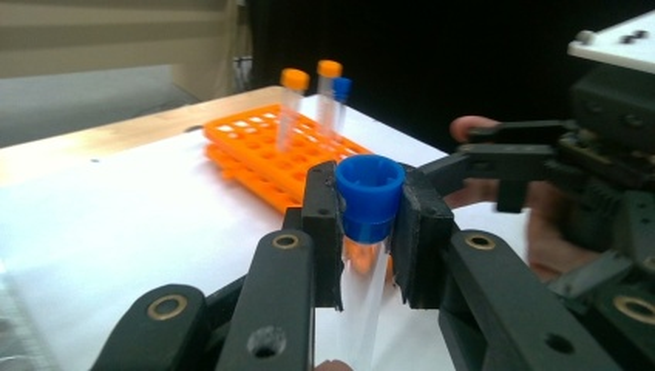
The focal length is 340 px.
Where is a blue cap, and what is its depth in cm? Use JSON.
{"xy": [369, 173], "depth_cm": 10.9}
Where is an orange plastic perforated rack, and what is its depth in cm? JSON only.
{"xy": [269, 170], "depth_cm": 31.7}
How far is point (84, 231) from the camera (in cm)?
27.4
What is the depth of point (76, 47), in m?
1.263
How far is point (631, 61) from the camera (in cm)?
15.2
